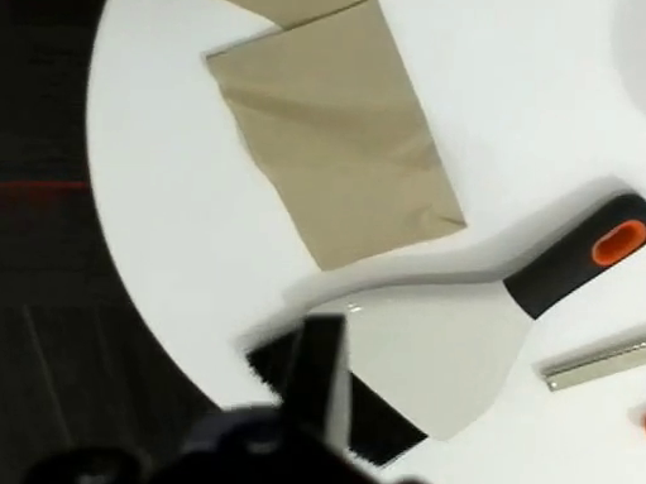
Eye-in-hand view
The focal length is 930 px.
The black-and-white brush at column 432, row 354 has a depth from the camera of 622 mm.
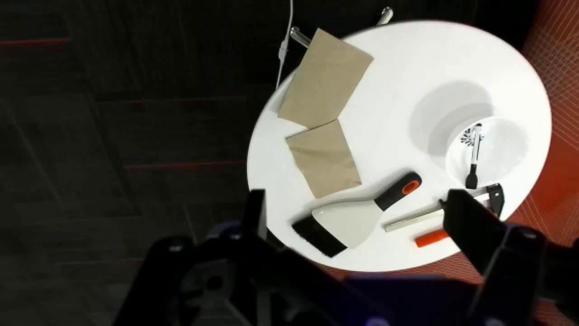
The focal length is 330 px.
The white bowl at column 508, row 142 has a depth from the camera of 608 mm.
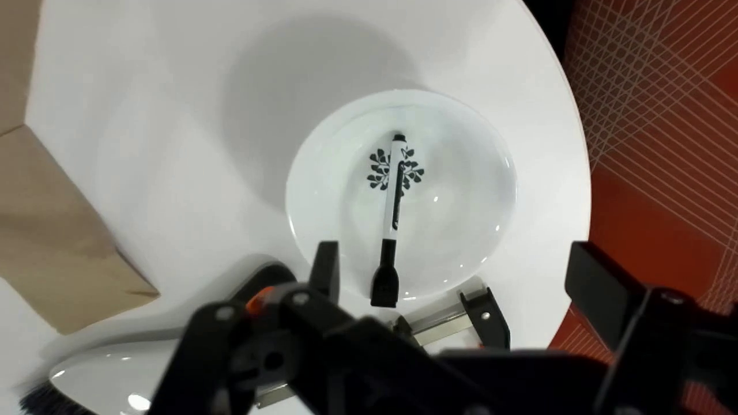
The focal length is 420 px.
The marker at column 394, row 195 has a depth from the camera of 289 mm.
